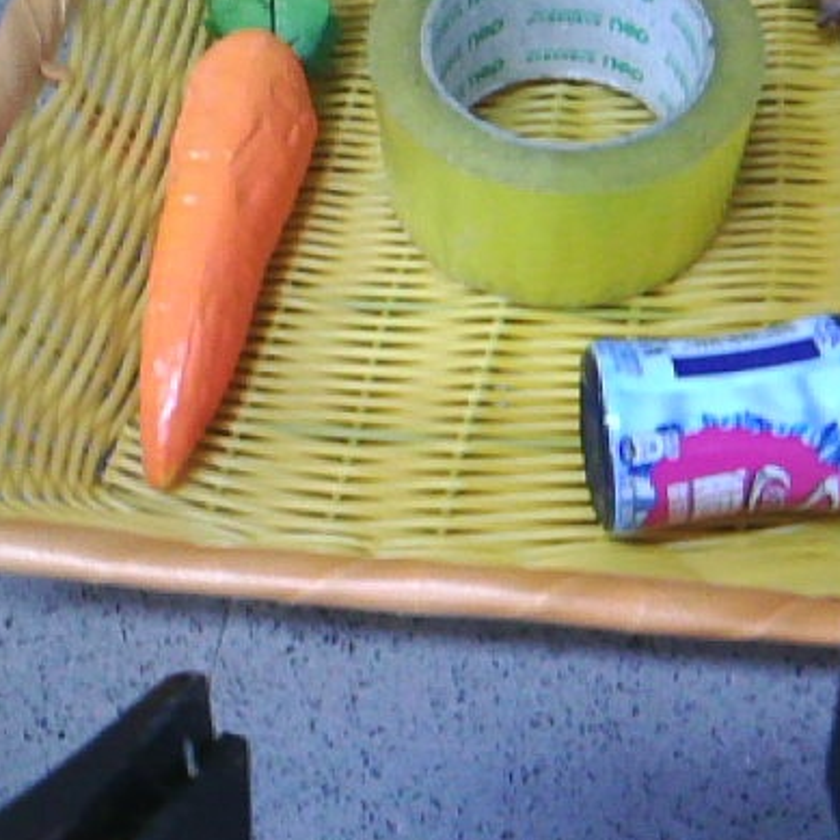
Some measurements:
**Question:** To place the tape at the toy carrot, which direction across the image would it travel, left or right?
(a) left (b) right
**Answer:** a

**Question:** moving the gripper 0.25 meters forward: do the fingertips end up past the tape?
(a) No (b) Yes
**Answer:** b

